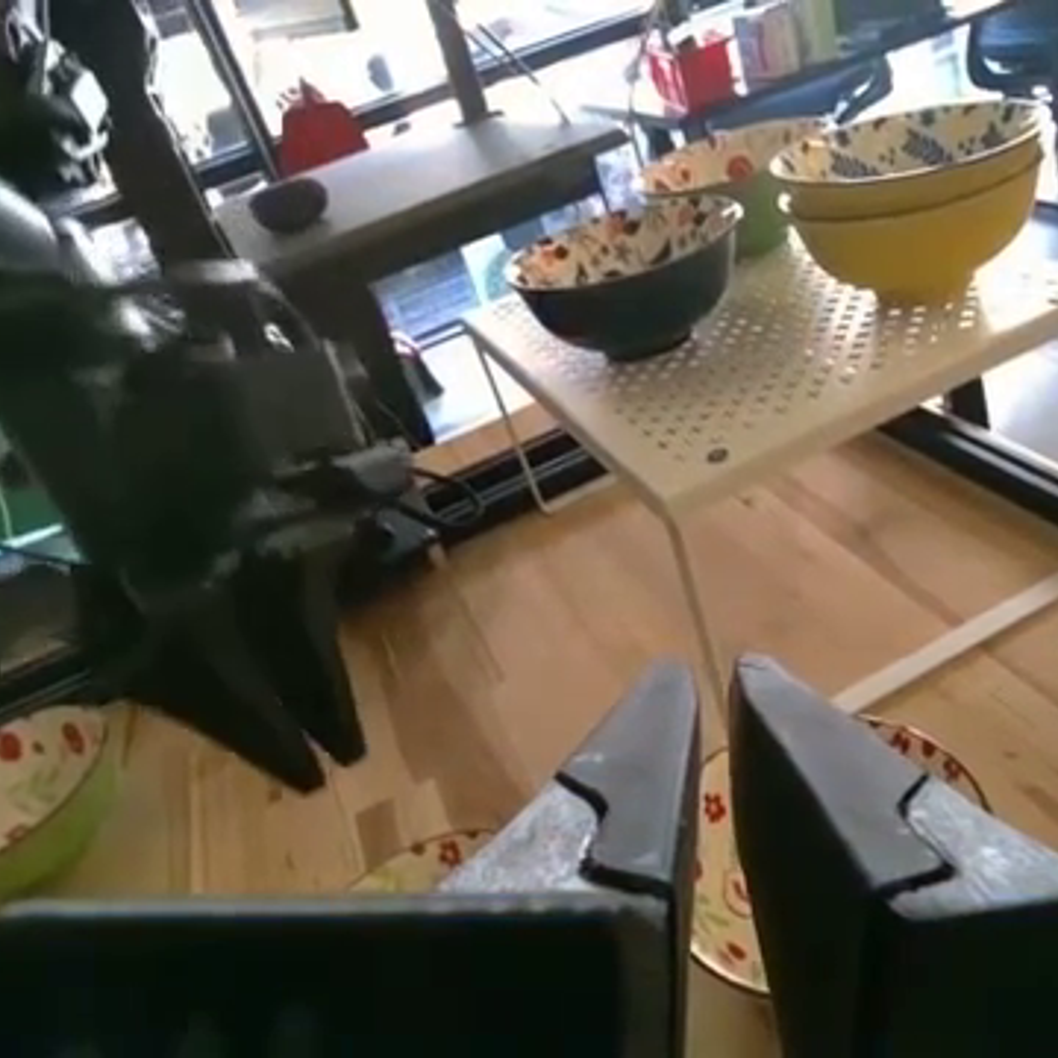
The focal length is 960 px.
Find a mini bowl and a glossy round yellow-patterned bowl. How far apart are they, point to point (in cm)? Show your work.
Mini bowl: at (621, 280), depth ≈ 42.9 cm
Glossy round yellow-patterned bowl: at (909, 254), depth ≈ 41.0 cm
Gap in the image plane ≈ 12.4 cm
Depth gap = 42.9 − 41.0 = 1.9 cm
Straight-line distance = √(gap in the image plane² + depth gap²) = √(12.4² + 1.9²) = 12.5 cm
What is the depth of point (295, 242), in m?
1.08
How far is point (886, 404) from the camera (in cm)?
38.8
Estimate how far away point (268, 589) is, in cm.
31.9
